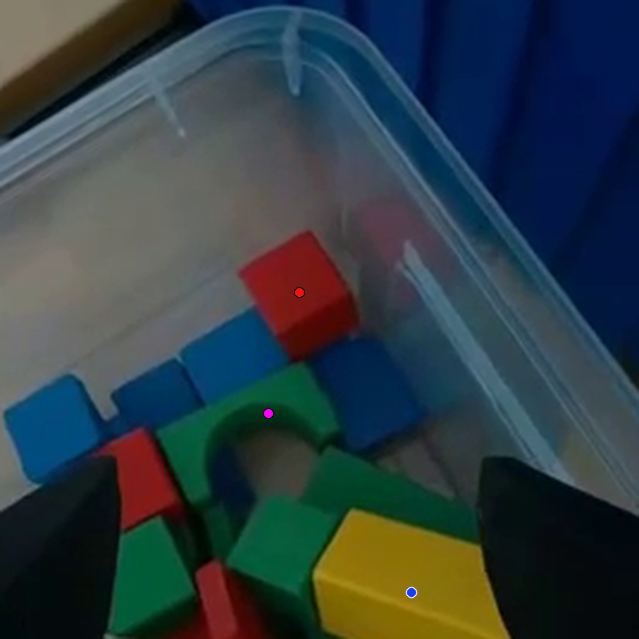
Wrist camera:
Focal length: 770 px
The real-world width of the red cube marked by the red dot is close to 3.1 cm.
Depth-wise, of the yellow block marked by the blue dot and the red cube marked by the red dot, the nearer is the yellow block.
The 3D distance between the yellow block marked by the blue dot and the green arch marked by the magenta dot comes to 8.9 cm.
